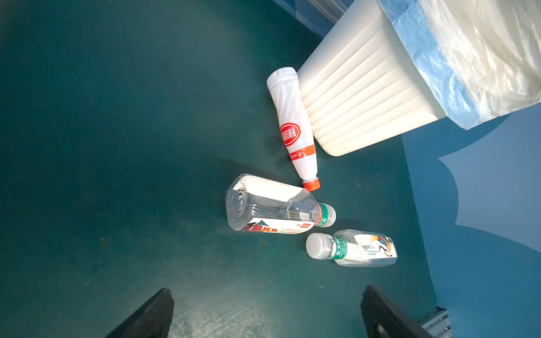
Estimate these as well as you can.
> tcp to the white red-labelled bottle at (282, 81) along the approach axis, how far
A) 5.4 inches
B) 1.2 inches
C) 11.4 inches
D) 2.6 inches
C)
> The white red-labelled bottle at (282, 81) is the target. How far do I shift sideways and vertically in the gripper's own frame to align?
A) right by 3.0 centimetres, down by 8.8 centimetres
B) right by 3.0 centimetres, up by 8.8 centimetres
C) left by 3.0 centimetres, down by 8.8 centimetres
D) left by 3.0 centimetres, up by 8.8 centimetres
B)
